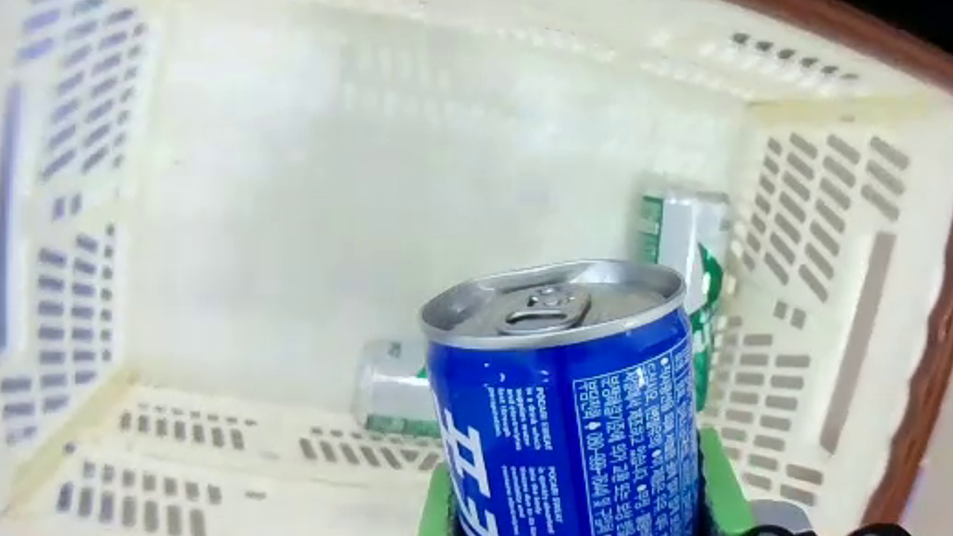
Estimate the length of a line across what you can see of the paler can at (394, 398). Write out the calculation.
True size ≈ 5.5 cm
Opposite edges: (391, 339), (396, 433)
Apparent size = sqrt((396 - 391)^2 + (433 - 339)^2) = 94 px
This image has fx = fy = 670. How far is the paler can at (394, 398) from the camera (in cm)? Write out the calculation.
Depth = focal length * true size / apparent size = 670 * 5.5 / 94 = 39.2 cm
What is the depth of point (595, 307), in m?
0.113
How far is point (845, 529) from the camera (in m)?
0.261
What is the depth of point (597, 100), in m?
0.379
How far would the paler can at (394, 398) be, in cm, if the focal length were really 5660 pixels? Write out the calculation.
Depth = focal length * true size / apparent size = 5660 * 5.5 / 94 = 331.2 cm
